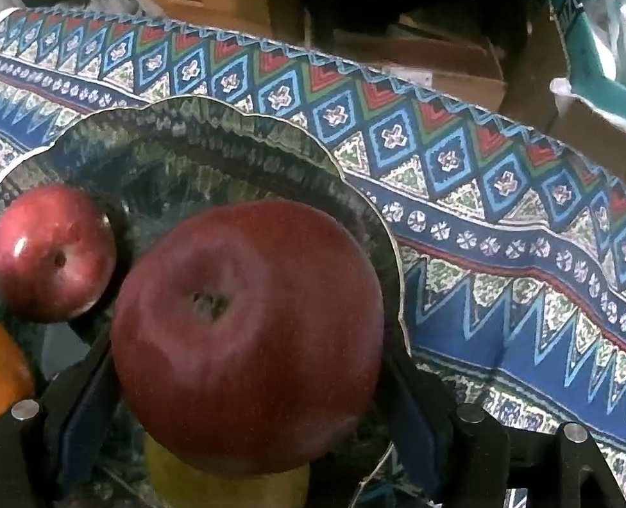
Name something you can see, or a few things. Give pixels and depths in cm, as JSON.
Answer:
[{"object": "yellow fruit", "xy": [226, 503], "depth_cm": 10.7}, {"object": "larger red apple", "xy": [248, 330], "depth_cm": 7.2}]

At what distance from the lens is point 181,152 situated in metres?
0.227

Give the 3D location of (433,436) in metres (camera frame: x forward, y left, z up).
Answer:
(0.073, -0.026, -0.037)

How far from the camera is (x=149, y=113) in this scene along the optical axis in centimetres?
19.0

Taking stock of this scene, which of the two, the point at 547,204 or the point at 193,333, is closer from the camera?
the point at 193,333

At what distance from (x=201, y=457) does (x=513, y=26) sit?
679 mm

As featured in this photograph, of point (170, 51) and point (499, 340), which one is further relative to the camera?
point (170, 51)

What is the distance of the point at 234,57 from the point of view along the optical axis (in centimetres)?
23.7

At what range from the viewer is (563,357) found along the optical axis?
0.157 m

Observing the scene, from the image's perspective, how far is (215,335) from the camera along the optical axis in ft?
0.239

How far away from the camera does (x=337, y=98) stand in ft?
0.737

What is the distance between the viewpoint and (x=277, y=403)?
7.3cm

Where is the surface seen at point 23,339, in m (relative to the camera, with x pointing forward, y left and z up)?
(0.189, 0.172, -0.056)

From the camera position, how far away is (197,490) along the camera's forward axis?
0.355 ft

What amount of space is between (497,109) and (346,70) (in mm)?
425

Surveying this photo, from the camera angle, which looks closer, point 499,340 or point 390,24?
point 499,340

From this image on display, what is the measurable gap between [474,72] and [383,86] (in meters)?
0.405

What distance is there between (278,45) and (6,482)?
10.45 inches
